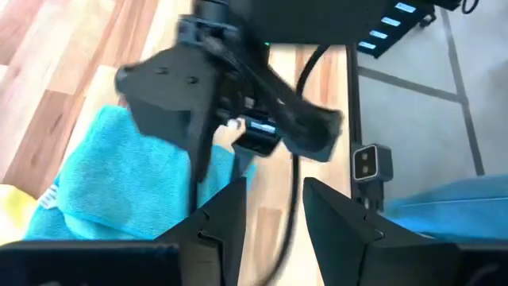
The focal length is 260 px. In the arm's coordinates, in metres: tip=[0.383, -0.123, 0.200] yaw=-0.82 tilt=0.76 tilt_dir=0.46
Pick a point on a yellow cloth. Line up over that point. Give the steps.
Yellow cloth: pixel (18, 203)
Where the gripper would land: (217, 225)
Error right in the image ≈ -0.192 m
Error up in the image ≈ 0.014 m
Image right, in the arm's axes = (cos(yaw), sin(yaw)) = (cos(-0.82), sin(-0.82)) = (0.682, -0.731)
Image up, in the arm's axes = (-sin(yaw), cos(yaw)) = (0.731, 0.682)
Move = error right × image right + error up × image up = -0.192 × (0.682, -0.731) + 0.014 × (0.731, 0.682) = (-0.121, 0.150) m
Target = tip + move = (0.383, -0.123) + (-0.121, 0.150) = (0.262, 0.027) m
Distance to move = √((-0.121)² + 0.150²) = 0.193 m
Lined up before moving (within 0.02 m)? 0.193 ≥ 0.02, so no
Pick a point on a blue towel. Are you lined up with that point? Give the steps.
Blue towel: pixel (121, 183)
Where the gripper would land: (217, 225)
Error right in the image ≈ -0.108 m
Error up in the image ≈ 0.039 m
Image right, in the arm's axes = (cos(yaw), sin(yaw)) = (cos(-0.82), sin(-0.82)) = (0.682, -0.731)
Image up, in the arm's axes = (-sin(yaw), cos(yaw)) = (0.731, 0.682)
Move = error right × image right + error up × image up = -0.108 × (0.682, -0.731) + 0.039 × (0.731, 0.682) = (-0.045, 0.106) m
Target = tip + move = (0.383, -0.123) + (-0.045, 0.106) = (0.338, -0.017) m
Distance to move = √((-0.045)² + 0.106²) = 0.115 m
Lined up (within 0.02 m)? 0.115 ≥ 0.02, so no
